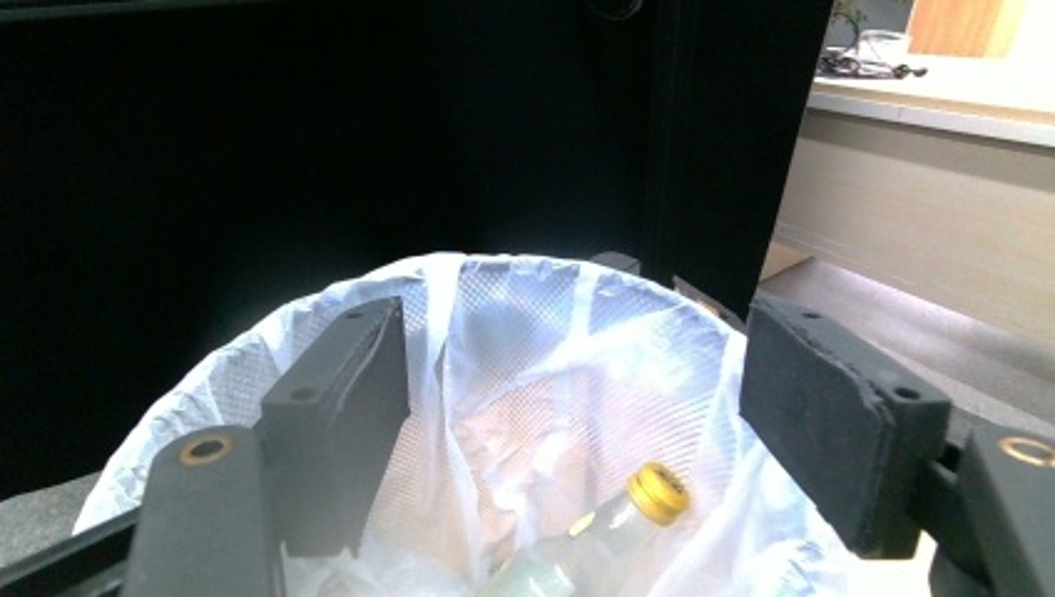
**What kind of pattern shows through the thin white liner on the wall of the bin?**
A fine mesh pattern

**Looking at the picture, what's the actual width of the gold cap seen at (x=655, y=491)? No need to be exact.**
about 3 cm

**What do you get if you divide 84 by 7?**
12

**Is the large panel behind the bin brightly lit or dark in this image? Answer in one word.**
Dark

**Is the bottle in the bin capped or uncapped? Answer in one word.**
Capped

